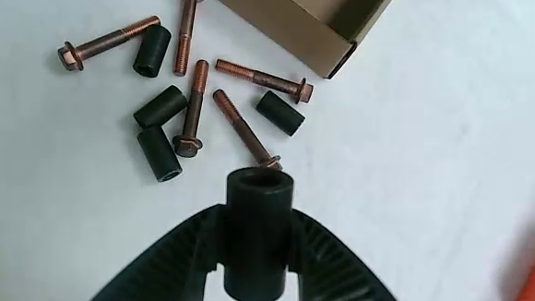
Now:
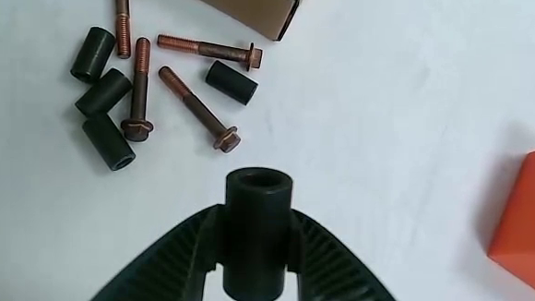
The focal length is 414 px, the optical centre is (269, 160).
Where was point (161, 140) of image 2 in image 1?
[208, 160]
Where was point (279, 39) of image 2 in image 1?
[329, 77]
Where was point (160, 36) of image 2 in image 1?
[218, 60]
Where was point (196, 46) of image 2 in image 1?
[251, 74]
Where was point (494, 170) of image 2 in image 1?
[524, 233]
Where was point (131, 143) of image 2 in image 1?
[180, 158]
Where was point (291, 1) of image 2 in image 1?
[349, 45]
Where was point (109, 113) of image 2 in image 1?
[163, 126]
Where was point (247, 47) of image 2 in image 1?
[299, 81]
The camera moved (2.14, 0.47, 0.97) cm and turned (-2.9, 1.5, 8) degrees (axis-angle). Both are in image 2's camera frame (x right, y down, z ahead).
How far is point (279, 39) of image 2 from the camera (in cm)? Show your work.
Match in image 1: (329, 77)
Lens distortion: small
Corrected for the turn = (329, 77) rotated by (2.9, -1.5, -8) degrees = (305, 48)
Disparity in x = 305 - 279 = 26 px
Pixels from centre = 305 - 269 = 36 px
Depth = (focal length * move right - pixels from centre * move ahead) / disparity = (414 * 2.14 - 36 * 0.97) / 26 = (885.96 - 34.92) / 26 = 851.04 / 26 = 32.7 cm
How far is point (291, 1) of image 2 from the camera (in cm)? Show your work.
Match in image 1: (349, 45)
Lens distortion: small
Corrected for the turn = (349, 45) rotated by (2.9, -1.5, -8) degrees = (321, 13)
Disparity in x = 321 - 291 = 30 px
Pixels from centre = 321 - 269 = 52 px
Depth = (focal length * move right - pixels from centre * move ahead) / disparity = (414 * 2.14 - 52 * 0.97) / 30 = (885.96 - 50.44) / 30 = 835.52 / 30 = 27.9 cm
